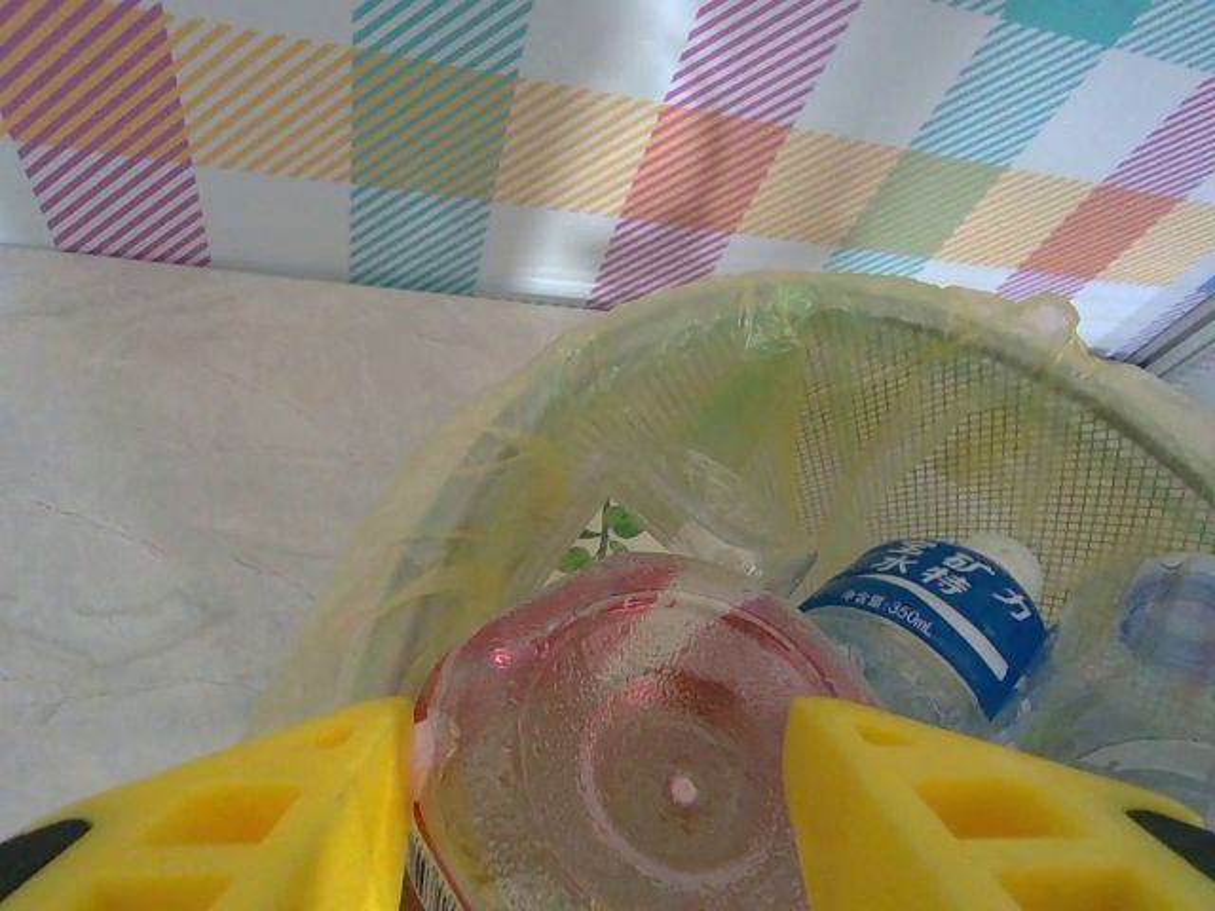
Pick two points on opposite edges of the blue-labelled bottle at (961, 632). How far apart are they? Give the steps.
Physical size ≈ 5.6 cm
Opposite edges: (882, 544), (1013, 690)
Apparent size = sqrt((1013 - 882)^2 + (690 - 544)^2) = 196 px
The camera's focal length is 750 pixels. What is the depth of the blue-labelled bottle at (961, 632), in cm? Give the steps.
Depth = focal length * physical size / apparent size = 750 * 5.6 / 196 = 21.4 cm
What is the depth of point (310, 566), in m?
0.406
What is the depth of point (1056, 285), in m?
0.642
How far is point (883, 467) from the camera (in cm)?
25.2
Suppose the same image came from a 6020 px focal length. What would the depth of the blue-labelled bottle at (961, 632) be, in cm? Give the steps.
Depth = focal length * physical size / apparent size = 6020 * 5.6 / 196 = 172.0 cm
